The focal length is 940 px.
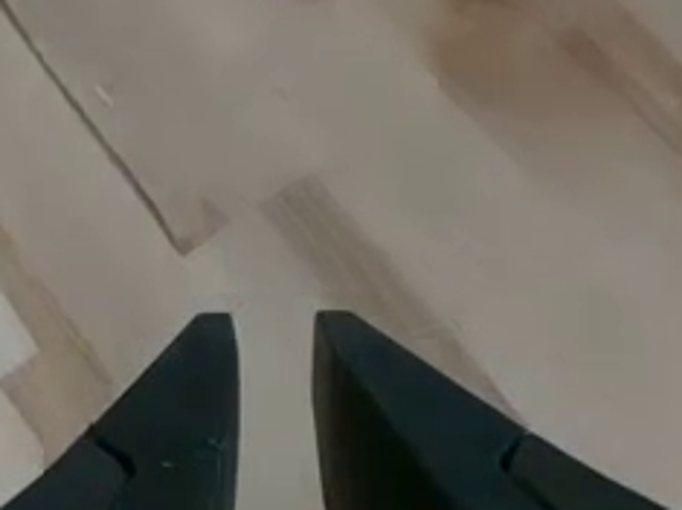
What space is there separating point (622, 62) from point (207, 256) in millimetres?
129

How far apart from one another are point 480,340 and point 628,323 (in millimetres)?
37

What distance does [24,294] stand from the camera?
241 millimetres

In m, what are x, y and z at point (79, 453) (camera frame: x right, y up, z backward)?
(-0.020, -0.015, -0.070)

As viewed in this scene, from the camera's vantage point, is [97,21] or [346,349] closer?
[346,349]

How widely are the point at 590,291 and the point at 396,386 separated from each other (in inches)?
6.79

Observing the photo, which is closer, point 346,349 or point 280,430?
point 346,349

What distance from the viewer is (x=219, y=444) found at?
75mm

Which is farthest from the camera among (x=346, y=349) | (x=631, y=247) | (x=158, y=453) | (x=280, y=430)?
(x=631, y=247)

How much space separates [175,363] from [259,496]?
14.5 cm

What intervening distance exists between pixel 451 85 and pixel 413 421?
202mm

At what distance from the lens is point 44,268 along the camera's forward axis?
244mm

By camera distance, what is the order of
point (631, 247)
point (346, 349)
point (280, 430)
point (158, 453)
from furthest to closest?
point (631, 247) > point (280, 430) > point (346, 349) > point (158, 453)

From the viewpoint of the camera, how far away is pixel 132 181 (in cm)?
25.5

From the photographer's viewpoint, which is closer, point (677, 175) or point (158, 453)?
point (158, 453)

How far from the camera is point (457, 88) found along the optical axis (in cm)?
27.1

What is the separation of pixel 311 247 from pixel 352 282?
0.014m

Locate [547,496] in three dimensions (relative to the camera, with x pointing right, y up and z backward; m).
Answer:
(0.014, -0.017, -0.069)

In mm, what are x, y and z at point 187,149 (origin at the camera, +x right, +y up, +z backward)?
(-43, 29, -260)

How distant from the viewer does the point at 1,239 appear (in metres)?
0.247

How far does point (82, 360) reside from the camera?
235 mm

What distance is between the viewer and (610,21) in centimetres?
28.1

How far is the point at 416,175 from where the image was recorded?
26.0 cm
